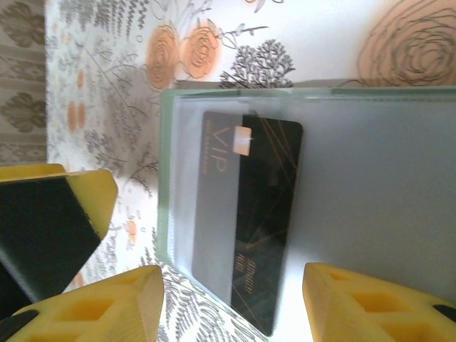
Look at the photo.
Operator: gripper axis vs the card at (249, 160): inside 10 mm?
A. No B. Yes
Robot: A
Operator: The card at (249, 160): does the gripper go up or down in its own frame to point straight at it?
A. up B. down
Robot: A
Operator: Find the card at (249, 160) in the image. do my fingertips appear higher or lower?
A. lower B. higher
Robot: A
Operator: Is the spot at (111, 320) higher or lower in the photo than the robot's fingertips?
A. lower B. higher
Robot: A
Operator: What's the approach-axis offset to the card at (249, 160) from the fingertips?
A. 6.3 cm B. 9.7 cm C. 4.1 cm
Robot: C
